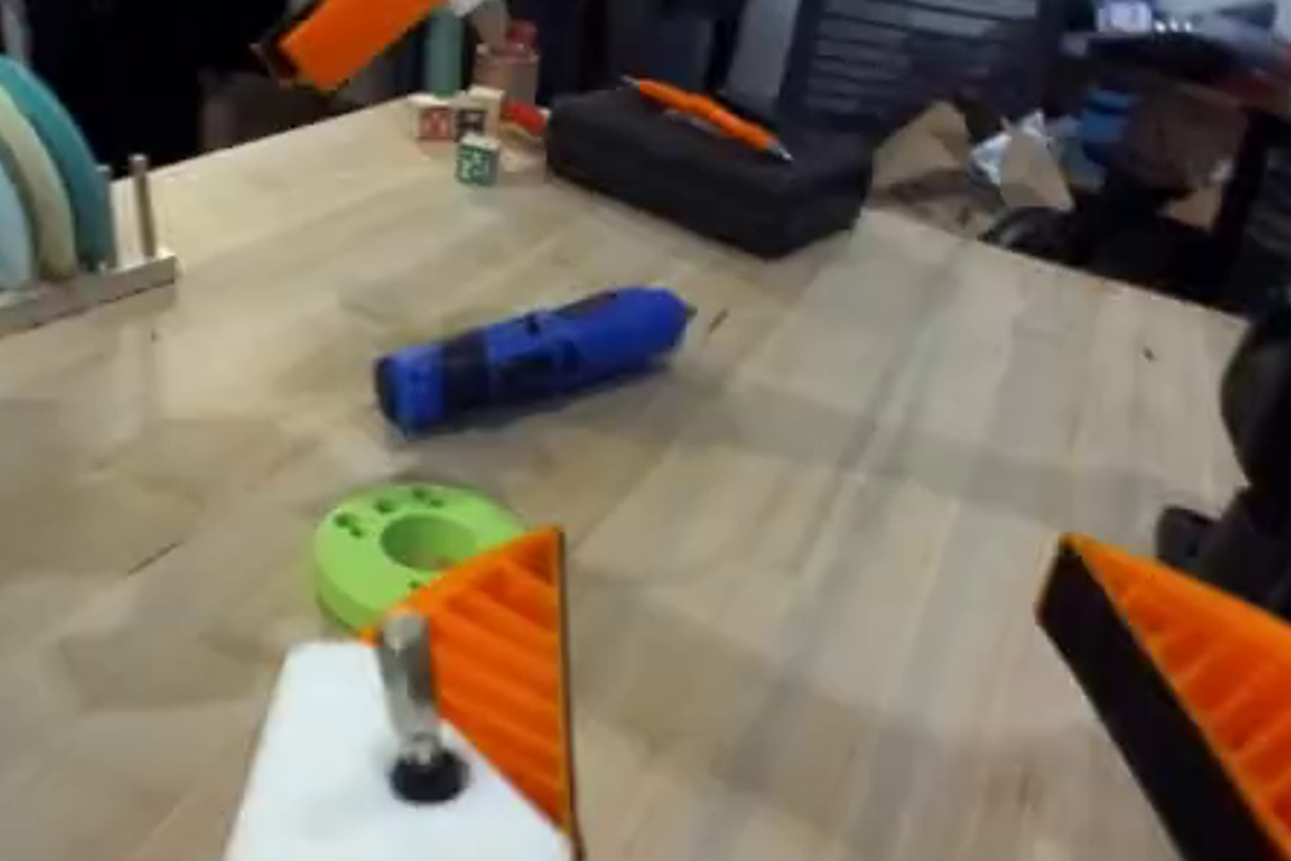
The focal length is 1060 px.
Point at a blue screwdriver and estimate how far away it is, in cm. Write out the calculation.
Position in the image: (548, 353)
Edges: (525, 314), (547, 398)
Size in the image = √((547 - 525)² + (398 - 314)²) = 87 px
Physical size ≈ 4.6 cm
Distance from the camera = focal length · physical size / size in the image = 1060 · 4.6 / 87 = 56.0 cm
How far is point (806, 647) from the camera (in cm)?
44.0
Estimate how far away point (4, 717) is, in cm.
34.9
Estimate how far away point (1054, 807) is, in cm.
38.7
